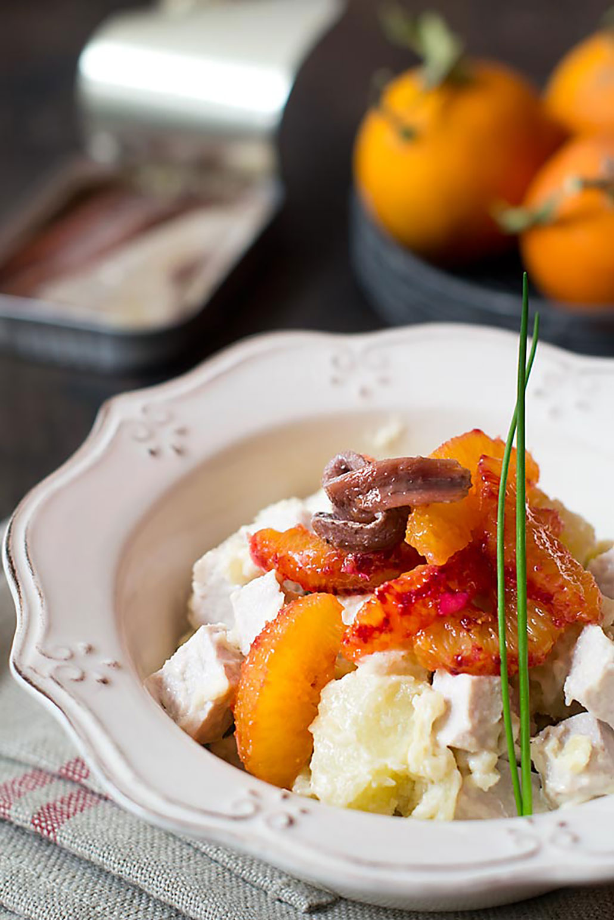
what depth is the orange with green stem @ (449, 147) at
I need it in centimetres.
55.5
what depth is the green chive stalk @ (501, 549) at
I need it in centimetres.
35.9
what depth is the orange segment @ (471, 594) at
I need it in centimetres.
37.2
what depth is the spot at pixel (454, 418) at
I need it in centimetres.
45.4
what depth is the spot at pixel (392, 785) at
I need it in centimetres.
36.0
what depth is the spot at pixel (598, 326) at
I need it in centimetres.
52.4
